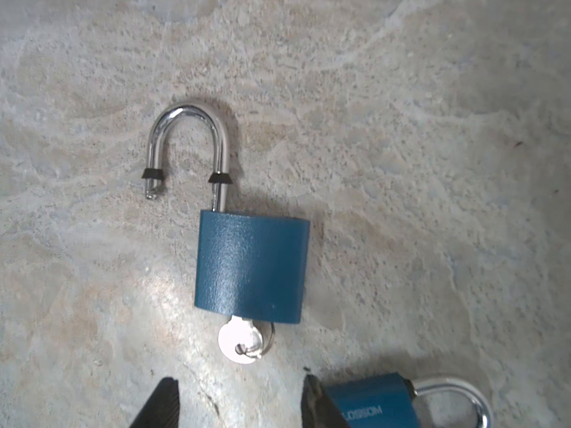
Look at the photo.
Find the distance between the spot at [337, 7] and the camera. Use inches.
~5.2 inches
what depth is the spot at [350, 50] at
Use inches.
~5.3 inches
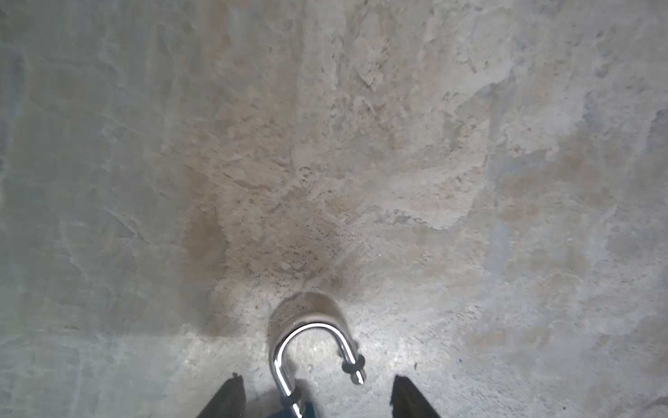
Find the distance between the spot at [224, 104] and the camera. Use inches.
~3.6 inches
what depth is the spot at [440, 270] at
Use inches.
~4.8 inches
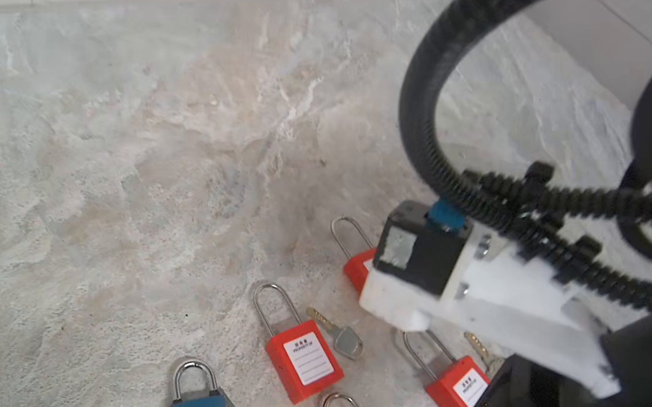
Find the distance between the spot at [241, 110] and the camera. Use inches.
~17.7 inches
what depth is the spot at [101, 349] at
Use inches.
~10.0 inches
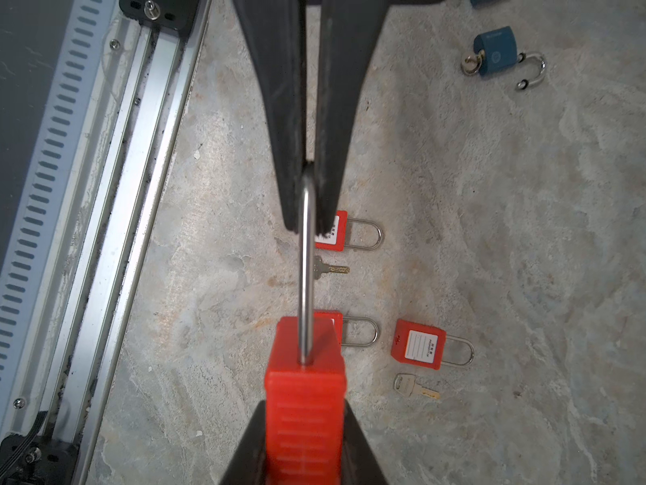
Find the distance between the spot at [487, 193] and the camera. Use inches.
~12.9 inches
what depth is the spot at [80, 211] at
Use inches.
~10.2 inches
